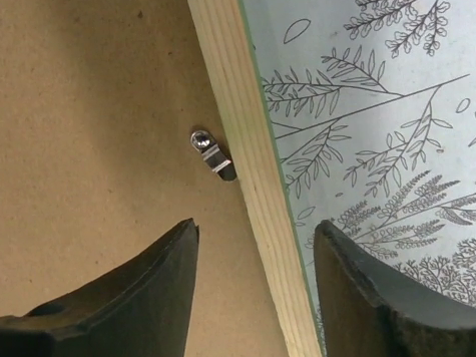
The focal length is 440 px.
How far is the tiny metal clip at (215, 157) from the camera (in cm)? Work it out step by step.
Actual span ≈ 2.3 cm
Edges: (195, 131), (231, 179)
Apparent span = sqrt((231 - 195)^2 + (179 - 131)^2) = 60 px
Depth = focal length * actual span / apparent span = 440 * 2.3 / 60 = 16.9 cm
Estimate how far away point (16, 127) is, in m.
0.160
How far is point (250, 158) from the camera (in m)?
0.157
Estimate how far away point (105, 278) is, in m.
0.094
